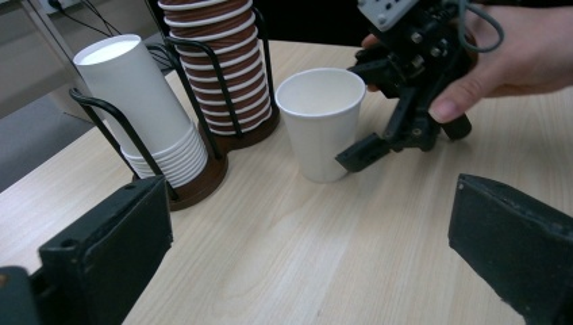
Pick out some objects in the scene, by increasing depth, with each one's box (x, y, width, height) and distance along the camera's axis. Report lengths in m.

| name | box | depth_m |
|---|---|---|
| white paper cup | [73, 35, 119, 119] | 0.223 |
| white paper cup | [276, 68, 90, 115] | 0.286 |
| black wire cup holder | [69, 1, 211, 210] | 0.317 |

